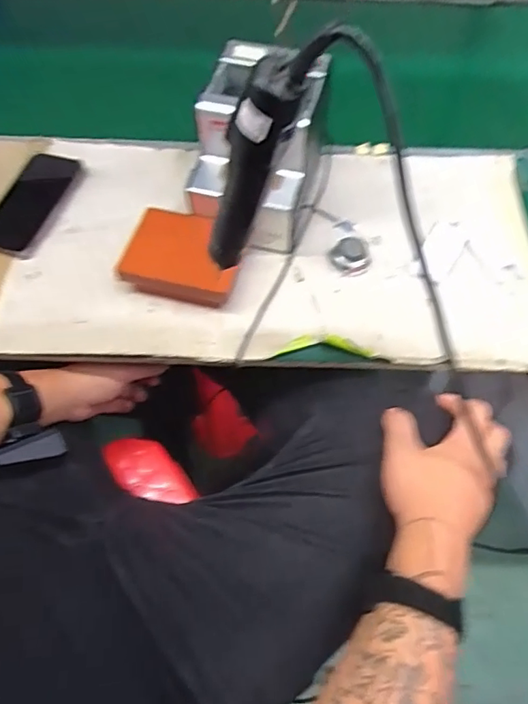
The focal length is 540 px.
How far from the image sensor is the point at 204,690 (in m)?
0.43

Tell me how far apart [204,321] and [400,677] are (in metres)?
0.40

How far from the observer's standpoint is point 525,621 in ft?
3.71

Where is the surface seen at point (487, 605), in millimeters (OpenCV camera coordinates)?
(482, 547, 1162)

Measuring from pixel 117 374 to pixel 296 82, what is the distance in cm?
42.2

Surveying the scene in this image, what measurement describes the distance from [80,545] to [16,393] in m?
0.18

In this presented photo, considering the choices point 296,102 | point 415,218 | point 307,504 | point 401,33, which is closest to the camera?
point 296,102

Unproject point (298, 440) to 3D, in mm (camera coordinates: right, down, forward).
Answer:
(36, 92, 559)

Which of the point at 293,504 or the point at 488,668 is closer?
the point at 293,504

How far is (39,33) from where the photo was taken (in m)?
1.16

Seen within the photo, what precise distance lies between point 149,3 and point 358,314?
863 millimetres

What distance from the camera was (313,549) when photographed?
0.47 metres

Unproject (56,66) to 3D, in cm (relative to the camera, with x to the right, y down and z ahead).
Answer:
(-37.1, -51.2, 96.7)

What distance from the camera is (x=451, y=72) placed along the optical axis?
85.6 cm

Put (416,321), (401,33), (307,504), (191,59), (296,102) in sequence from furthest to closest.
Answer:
(401,33)
(191,59)
(416,321)
(307,504)
(296,102)

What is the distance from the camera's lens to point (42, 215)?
0.70 metres

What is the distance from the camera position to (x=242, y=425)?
48.33 inches

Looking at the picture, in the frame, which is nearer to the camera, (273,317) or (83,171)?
(273,317)

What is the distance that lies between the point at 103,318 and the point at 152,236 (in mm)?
113

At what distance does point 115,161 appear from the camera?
0.77m

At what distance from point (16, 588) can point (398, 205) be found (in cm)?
59.4

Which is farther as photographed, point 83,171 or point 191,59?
point 191,59

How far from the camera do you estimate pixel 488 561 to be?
1209 mm
